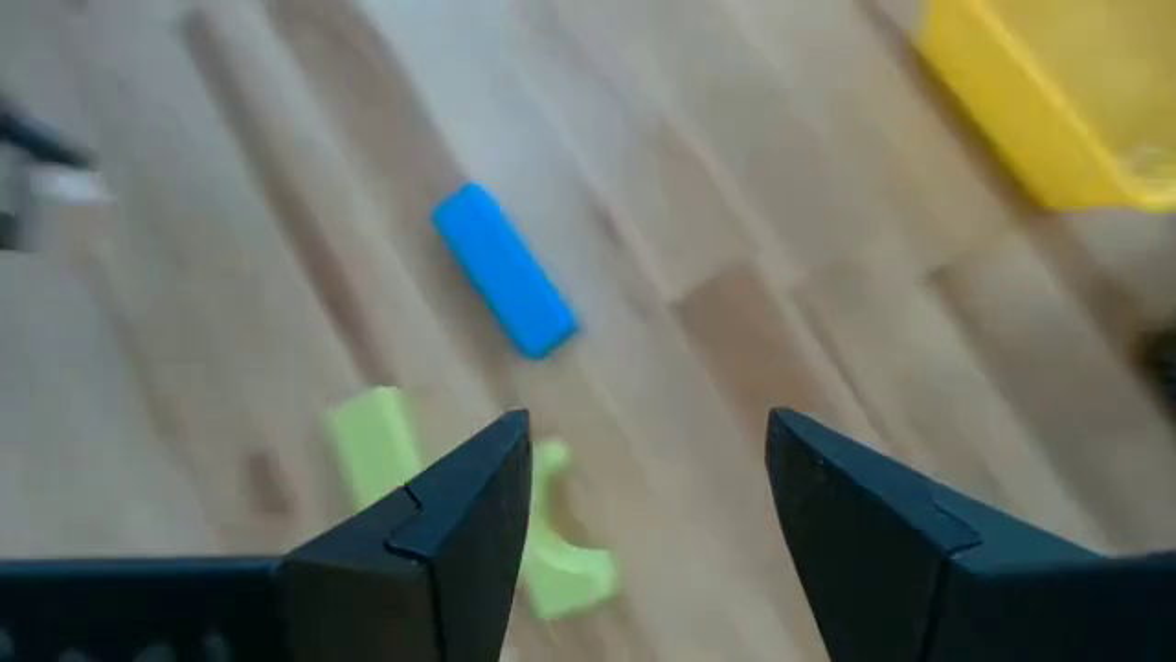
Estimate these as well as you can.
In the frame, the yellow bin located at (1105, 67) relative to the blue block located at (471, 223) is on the right.
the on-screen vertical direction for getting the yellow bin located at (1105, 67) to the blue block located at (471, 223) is down
